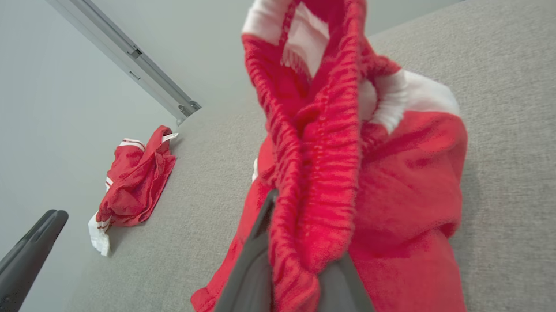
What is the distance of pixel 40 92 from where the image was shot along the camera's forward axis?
753 mm

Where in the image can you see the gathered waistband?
(318,139)

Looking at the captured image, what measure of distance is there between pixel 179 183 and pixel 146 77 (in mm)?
738

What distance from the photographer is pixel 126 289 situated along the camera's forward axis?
341 mm

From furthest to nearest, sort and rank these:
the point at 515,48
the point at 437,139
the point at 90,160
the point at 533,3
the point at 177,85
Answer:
the point at 177,85 > the point at 90,160 > the point at 533,3 > the point at 515,48 > the point at 437,139

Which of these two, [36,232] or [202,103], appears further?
[202,103]

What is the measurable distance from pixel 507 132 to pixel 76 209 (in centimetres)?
92.4

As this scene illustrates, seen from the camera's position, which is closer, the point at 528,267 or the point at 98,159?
the point at 528,267

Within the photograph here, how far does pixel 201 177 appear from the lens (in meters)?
0.385

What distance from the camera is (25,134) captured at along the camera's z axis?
27.94 inches

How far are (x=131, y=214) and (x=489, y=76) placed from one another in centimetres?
44.8

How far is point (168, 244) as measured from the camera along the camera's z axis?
33.6 cm

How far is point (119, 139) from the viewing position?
889mm

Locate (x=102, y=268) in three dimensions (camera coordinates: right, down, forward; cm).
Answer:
(-26.1, 16.9, 41.5)

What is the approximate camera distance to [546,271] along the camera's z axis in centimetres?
12.5

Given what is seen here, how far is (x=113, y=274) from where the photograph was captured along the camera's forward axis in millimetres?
383

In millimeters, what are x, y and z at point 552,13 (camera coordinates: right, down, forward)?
(219, -115, 220)

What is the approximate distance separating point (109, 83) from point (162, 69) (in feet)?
0.754
